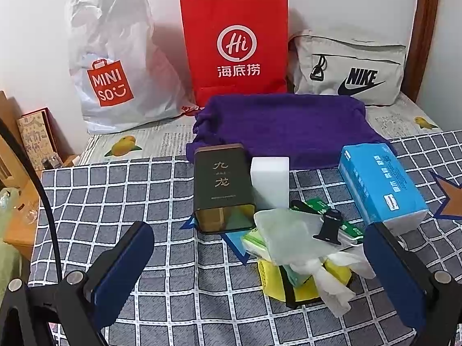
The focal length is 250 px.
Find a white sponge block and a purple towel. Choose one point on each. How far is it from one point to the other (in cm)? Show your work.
White sponge block: pixel (268, 171), depth ≈ 32.1 cm
Purple towel: pixel (307, 129), depth ≈ 51.7 cm
Offset in the image plane ≈ 11.5 cm
Depth offset = 51.7 − 32.1 = 19.6 cm
Total distance = √(offset in the image plane² + depth offset²) = √(11.5² + 19.6²) = 22.7 cm
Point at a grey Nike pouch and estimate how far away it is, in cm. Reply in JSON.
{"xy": [336, 61], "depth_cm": 55.2}
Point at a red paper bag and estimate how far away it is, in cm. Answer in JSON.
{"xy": [235, 30], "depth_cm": 48.4}
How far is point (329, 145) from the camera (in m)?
0.48
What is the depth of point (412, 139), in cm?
47.7
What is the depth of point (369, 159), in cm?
36.7
